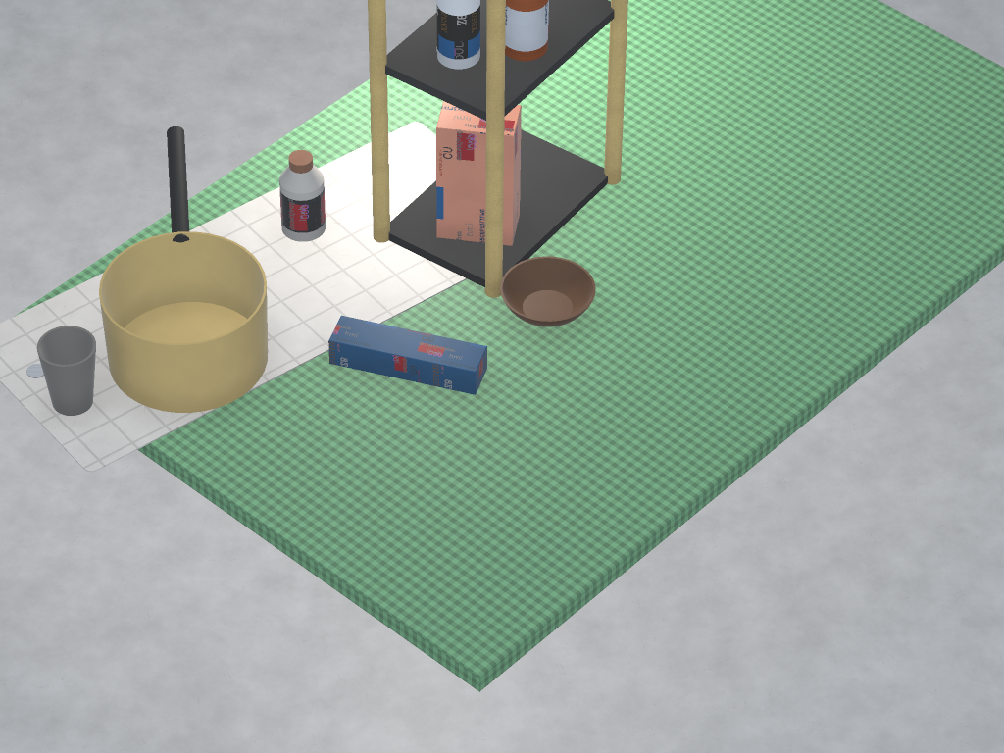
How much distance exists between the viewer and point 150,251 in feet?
13.661

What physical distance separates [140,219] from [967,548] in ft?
4.596

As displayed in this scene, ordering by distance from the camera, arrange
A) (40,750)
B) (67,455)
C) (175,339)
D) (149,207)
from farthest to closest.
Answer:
(149,207), (67,455), (40,750), (175,339)

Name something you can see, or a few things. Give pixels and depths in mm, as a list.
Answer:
- cup [69, 368]: 4027 mm
- bowl [547, 290]: 4258 mm

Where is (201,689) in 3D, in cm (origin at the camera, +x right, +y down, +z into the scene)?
(-40.7, 42.5, 464.2)

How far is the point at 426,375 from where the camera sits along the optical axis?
412.8cm

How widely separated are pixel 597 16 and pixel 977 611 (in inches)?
43.00

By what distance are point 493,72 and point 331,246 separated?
1.387 feet

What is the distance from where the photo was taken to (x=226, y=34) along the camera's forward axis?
5.657 metres

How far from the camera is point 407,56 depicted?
414.1 centimetres

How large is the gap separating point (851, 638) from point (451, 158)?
38.27 inches

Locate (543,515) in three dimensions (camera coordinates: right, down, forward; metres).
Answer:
(0.049, 0.162, 3.989)

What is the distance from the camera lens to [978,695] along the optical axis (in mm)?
4646

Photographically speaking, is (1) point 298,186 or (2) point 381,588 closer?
(2) point 381,588

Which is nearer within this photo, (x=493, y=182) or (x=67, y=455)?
(x=493, y=182)

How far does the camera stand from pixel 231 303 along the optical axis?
4218mm

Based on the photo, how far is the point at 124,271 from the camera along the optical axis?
415.0 centimetres

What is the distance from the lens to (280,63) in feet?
18.390
